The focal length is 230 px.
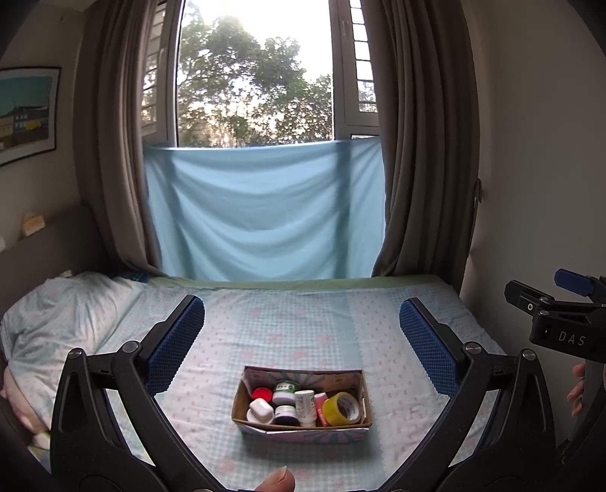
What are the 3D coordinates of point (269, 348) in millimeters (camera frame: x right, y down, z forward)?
(-111, 391, 703)

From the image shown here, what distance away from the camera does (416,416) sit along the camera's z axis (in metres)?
0.42

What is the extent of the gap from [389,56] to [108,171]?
1.41 m

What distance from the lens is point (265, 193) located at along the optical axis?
3.750ft

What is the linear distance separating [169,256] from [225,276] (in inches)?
15.62

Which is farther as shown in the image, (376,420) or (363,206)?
(363,206)

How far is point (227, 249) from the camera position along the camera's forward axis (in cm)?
125.2

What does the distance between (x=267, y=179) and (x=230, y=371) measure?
2.836 ft

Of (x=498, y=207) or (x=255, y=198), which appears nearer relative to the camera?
(x=498, y=207)

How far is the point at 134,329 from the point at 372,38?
1.59m

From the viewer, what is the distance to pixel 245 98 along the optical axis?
1.02 meters

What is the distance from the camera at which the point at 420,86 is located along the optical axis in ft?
2.35

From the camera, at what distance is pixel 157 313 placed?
0.82 m

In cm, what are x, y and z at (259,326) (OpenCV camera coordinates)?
(-16.0, 35.1, 80.3)

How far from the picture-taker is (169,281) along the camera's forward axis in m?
1.05

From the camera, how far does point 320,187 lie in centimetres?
113.4

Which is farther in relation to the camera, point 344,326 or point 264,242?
point 264,242
